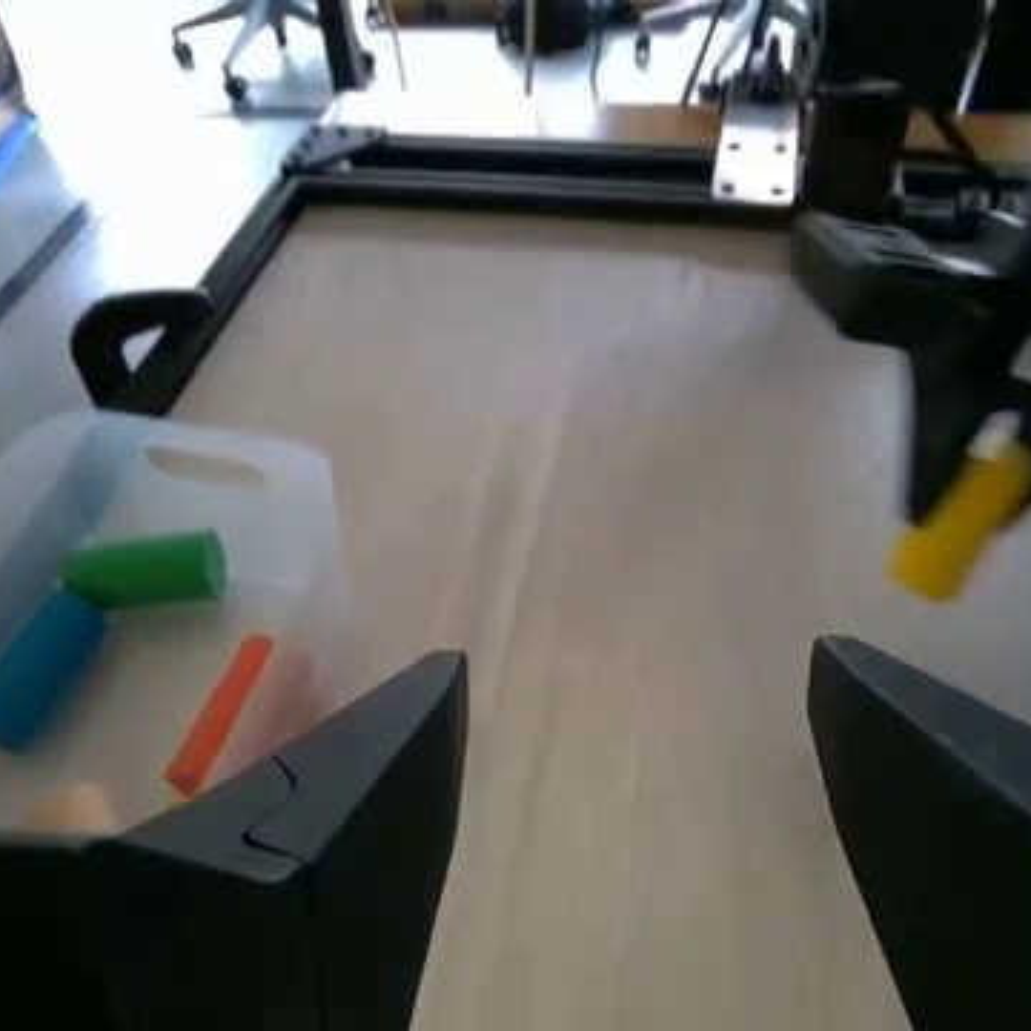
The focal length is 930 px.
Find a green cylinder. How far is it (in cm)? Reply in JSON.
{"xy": [144, 571], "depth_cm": 38.4}
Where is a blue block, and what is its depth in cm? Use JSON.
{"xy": [30, 683], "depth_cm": 35.8}
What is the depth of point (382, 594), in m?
0.413
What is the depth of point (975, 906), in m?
0.072
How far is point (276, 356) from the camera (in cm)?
52.9
